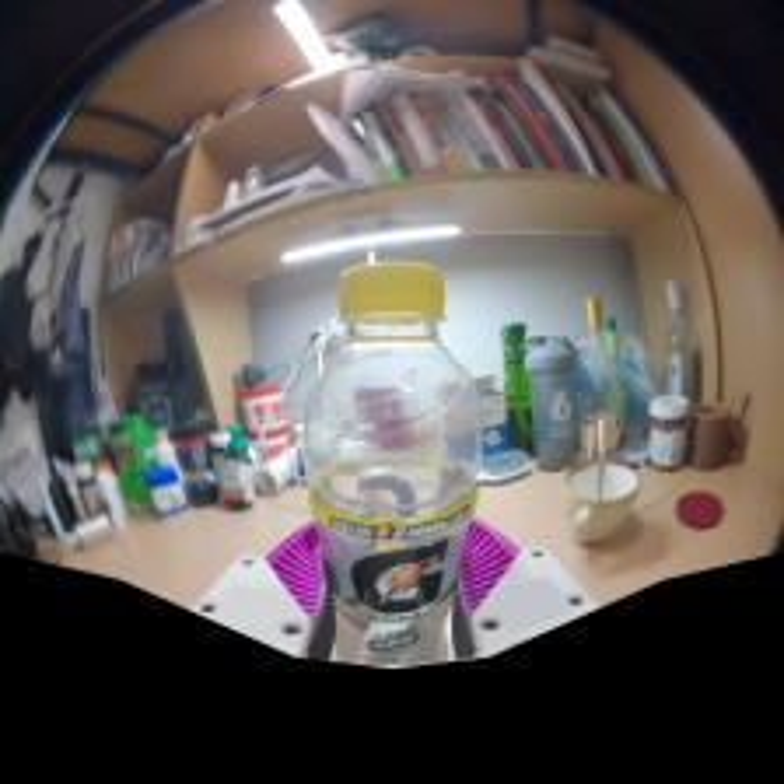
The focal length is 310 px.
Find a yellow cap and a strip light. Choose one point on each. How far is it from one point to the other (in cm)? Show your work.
Yellow cap: at (390, 288), depth: about 8.4 cm
Strip light: at (425, 232), depth: about 46.4 cm
Offset in the image plane: about 24.1 cm
Depth offset = 46.4 - 8.4 = 38.0 cm
Total distance = sqrt(offset in the image plane^2 + depth offset^2) = sqrt(24.1^2 + 38.0^2) = 45.0 cm
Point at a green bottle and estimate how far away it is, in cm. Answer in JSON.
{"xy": [516, 379], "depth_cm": 54.3}
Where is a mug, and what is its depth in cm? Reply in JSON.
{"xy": [593, 519], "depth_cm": 23.2}
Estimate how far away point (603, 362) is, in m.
0.451
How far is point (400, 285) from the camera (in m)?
0.084
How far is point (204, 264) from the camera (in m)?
0.491
